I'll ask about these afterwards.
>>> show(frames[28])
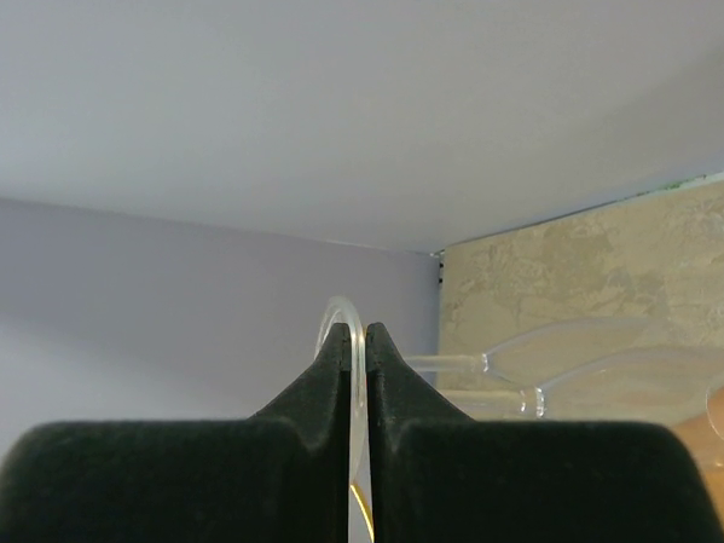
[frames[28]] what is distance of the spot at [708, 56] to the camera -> roughly 0.276 m
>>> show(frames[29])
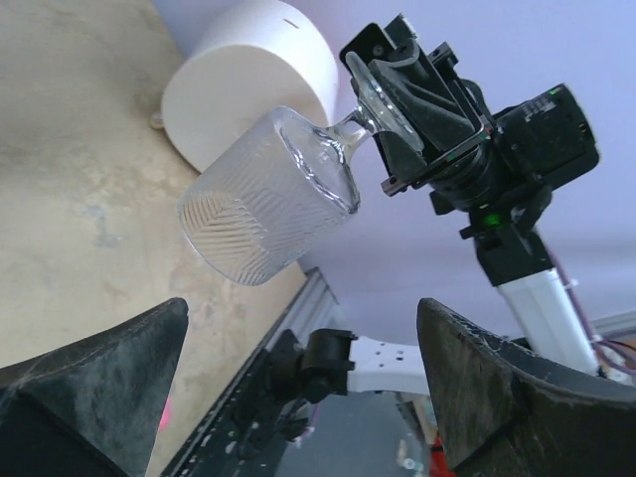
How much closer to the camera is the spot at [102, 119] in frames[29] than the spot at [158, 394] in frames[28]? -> 0.253 m
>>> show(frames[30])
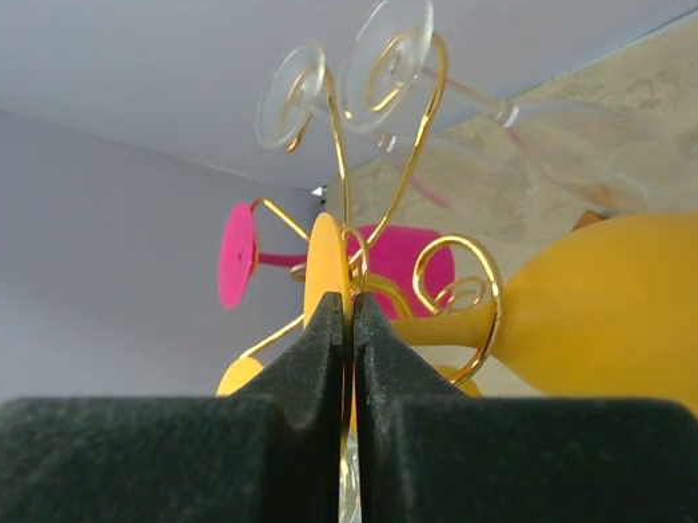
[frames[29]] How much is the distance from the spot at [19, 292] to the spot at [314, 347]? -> roughly 0.342 m
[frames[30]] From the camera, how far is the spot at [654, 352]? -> roughly 0.149 m
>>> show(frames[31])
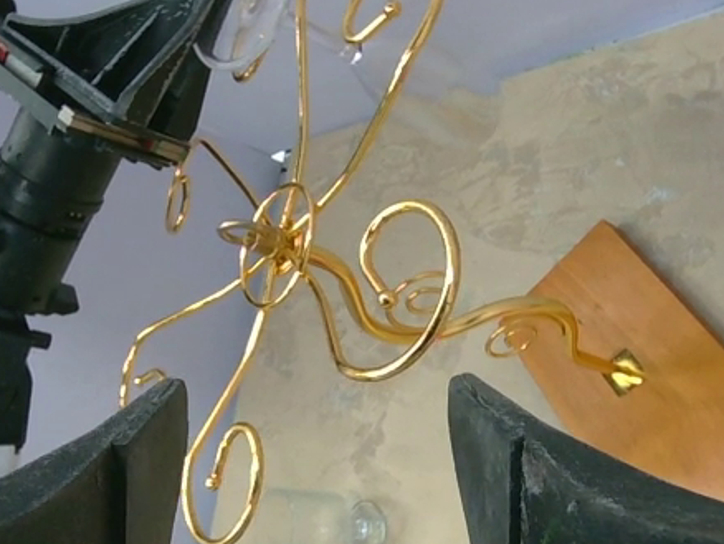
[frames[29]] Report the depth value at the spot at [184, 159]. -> roughly 0.615 m
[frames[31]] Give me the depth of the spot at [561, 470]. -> roughly 0.090 m
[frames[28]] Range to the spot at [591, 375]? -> roughly 0.490 m
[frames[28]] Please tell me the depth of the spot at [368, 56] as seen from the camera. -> roughly 0.304 m
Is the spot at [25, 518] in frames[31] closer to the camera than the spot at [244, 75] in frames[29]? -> yep
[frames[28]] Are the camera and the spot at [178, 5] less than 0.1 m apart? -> nope
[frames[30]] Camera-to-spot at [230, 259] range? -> roughly 0.385 m
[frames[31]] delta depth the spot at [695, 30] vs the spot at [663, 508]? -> roughly 0.445 m
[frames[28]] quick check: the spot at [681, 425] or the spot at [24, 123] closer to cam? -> the spot at [681, 425]
